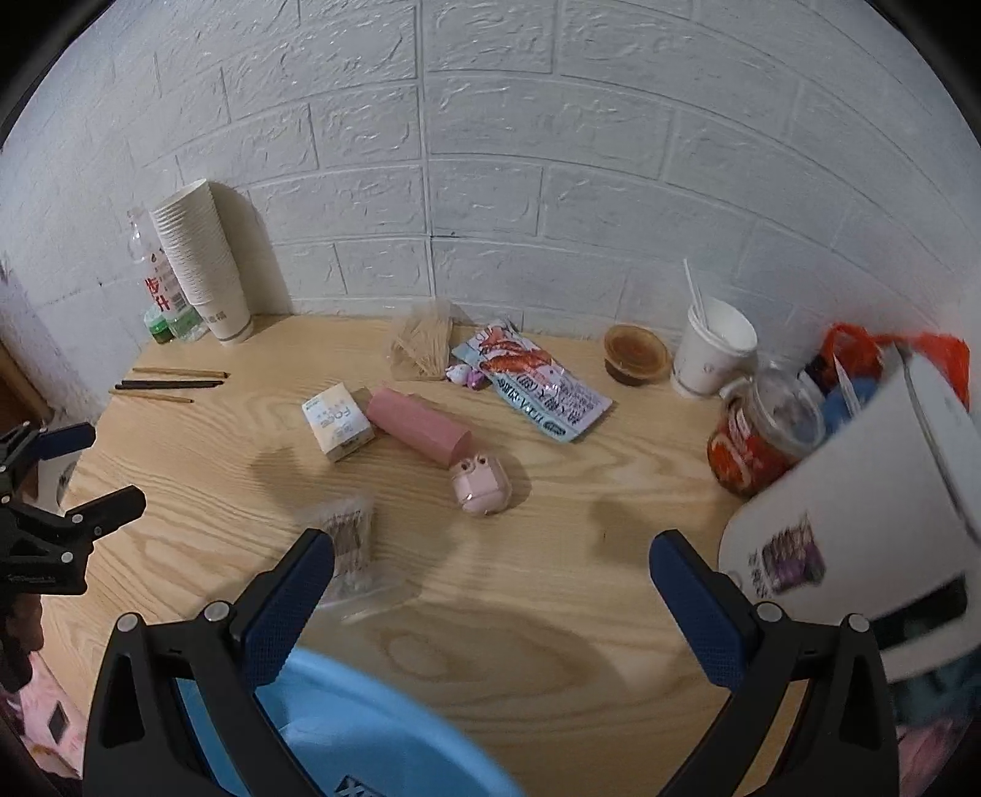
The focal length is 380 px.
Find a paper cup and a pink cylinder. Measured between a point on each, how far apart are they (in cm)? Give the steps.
Paper cup: at (706, 358), depth ≈ 30.7 cm
Pink cylinder: at (406, 419), depth ≈ 29.7 cm
Offset in the image plane ≈ 27.3 cm
Depth offset = 30.7 - 29.7 = 1.0 cm
Distance = √(offset in the image plane² + depth offset²) = √(27.3² + 1.0²) = 27.3 cm
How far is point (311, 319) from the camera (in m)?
0.417
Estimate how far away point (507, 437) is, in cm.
32.3
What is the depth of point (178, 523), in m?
0.251
